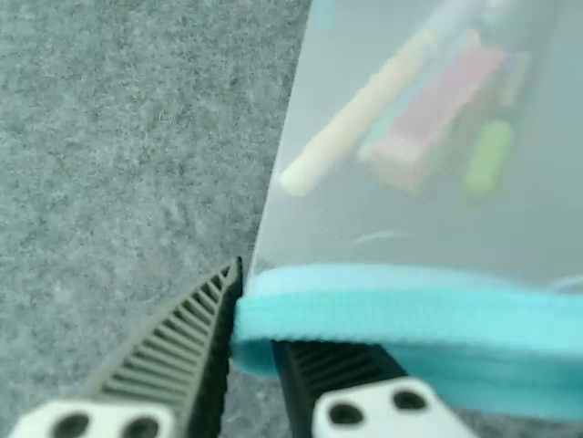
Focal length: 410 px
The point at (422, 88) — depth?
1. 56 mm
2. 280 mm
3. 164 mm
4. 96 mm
3
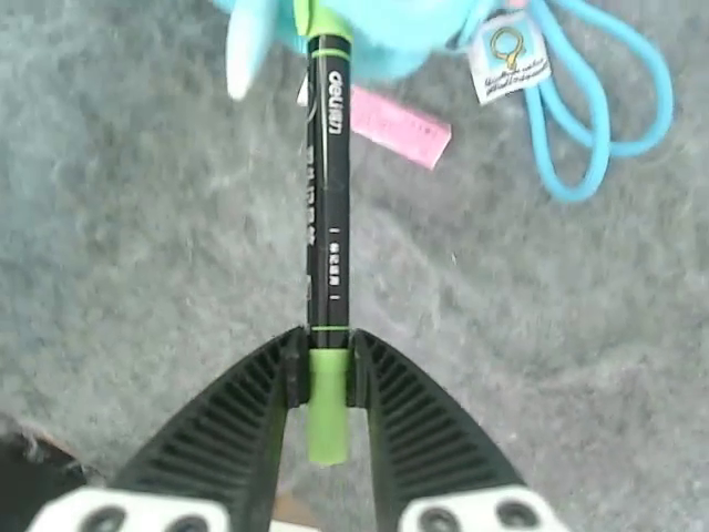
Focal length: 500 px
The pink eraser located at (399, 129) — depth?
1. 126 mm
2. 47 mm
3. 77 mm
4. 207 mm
4
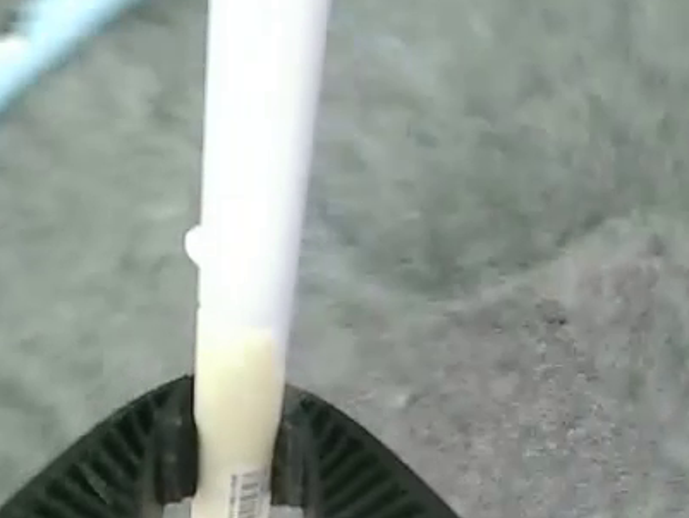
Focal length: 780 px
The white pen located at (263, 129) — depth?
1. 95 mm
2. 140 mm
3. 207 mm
1
